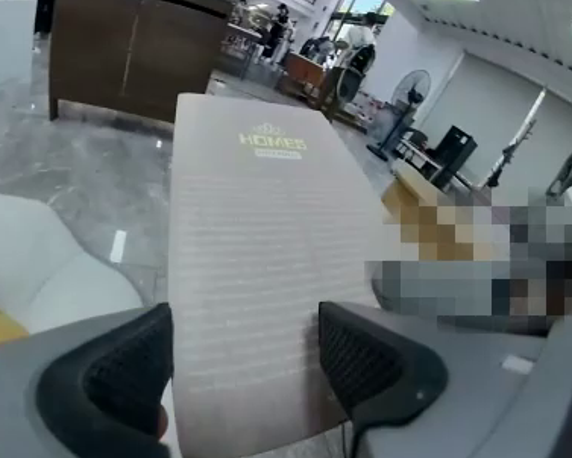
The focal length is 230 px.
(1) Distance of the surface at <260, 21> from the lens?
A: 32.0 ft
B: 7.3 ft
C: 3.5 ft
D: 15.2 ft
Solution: D
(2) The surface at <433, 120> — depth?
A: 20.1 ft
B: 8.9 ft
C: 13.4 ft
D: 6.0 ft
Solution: C
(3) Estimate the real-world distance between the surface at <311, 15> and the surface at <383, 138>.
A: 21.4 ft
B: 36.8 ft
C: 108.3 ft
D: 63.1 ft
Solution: A
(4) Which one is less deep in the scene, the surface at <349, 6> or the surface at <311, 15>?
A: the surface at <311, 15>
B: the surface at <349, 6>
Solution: B
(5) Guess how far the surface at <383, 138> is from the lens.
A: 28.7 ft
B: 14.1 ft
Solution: B
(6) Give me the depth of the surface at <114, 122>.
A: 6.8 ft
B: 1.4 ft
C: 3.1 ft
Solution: C
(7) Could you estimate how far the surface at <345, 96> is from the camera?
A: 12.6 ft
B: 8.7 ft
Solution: B
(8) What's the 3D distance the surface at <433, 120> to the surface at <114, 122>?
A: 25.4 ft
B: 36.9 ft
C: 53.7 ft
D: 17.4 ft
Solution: D
